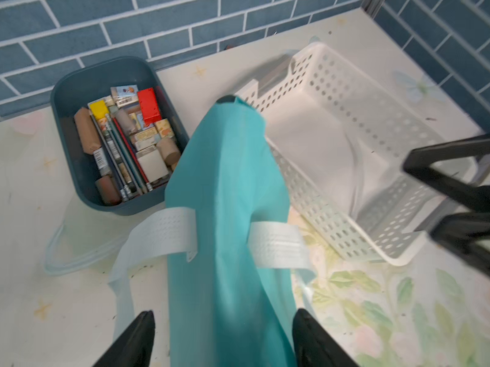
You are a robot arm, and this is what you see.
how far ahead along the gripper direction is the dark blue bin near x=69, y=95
around 31.8 cm
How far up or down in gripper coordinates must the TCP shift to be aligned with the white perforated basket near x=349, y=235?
down by 7.4 cm
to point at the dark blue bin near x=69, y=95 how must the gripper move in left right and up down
left by 25.7 cm / up by 7.5 cm
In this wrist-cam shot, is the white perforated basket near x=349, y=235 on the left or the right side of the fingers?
right
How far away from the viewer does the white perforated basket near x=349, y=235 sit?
around 26.6 cm
